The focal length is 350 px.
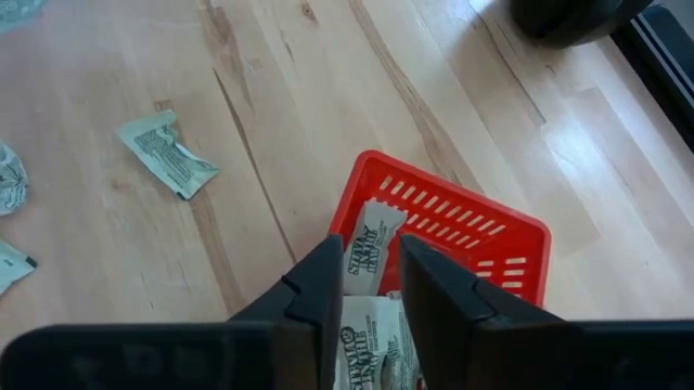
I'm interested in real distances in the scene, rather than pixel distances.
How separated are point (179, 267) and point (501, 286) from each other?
0.181 meters

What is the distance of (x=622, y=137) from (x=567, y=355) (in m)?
0.335

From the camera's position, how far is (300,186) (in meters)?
0.225

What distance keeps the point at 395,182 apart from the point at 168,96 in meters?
0.155

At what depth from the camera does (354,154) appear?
0.240m

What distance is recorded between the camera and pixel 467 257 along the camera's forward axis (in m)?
0.228

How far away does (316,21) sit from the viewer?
268 mm

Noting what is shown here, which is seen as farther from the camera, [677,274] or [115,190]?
[677,274]

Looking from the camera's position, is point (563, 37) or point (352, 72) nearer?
point (352, 72)

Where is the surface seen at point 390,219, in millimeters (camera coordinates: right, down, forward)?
(26, 15, 208)

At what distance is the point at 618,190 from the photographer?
0.277 metres

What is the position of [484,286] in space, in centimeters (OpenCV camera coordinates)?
(2.9, 2.0, 7.4)

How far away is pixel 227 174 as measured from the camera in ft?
0.714

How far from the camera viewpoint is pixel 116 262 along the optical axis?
19.0 cm

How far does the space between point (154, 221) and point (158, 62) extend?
0.108 meters

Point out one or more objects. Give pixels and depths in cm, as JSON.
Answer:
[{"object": "red bin", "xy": [455, 221], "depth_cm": 20.4}]

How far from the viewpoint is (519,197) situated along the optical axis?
0.839 feet

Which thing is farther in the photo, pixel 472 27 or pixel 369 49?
pixel 472 27
